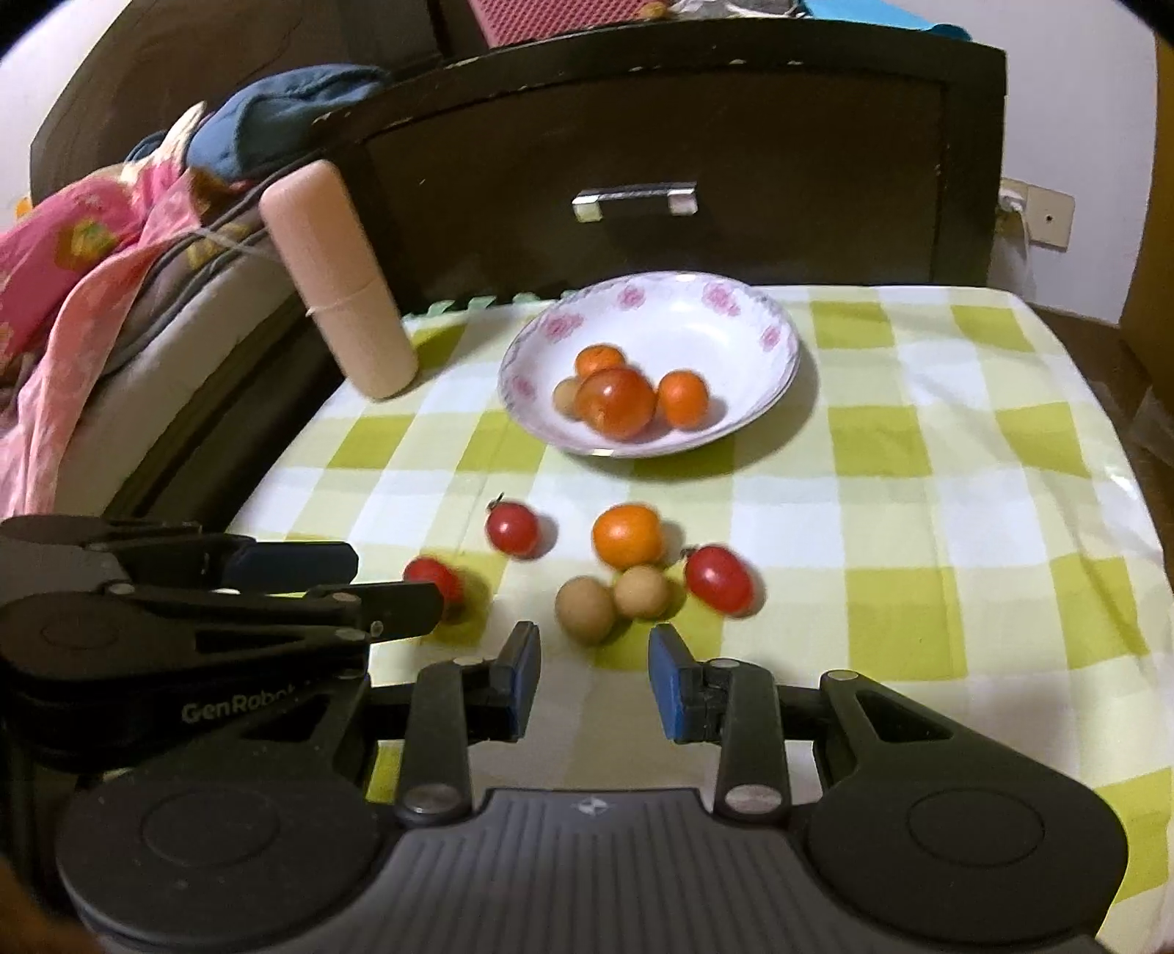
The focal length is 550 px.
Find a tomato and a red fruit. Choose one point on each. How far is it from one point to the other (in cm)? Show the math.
Tomato: pixel (511, 525), depth ≈ 27.3 cm
Red fruit: pixel (719, 581), depth ≈ 22.9 cm
Offset across the image ≈ 9.8 cm
Depth offset = 27.3 − 22.9 = 4.4 cm
Distance = √(offset across the image² + depth offset²) = √(9.8² + 4.4²) = 10.7 cm
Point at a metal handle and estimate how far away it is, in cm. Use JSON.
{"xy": [662, 197], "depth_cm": 34.4}
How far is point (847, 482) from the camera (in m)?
0.267
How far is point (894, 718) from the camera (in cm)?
7.3
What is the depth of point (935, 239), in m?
0.309
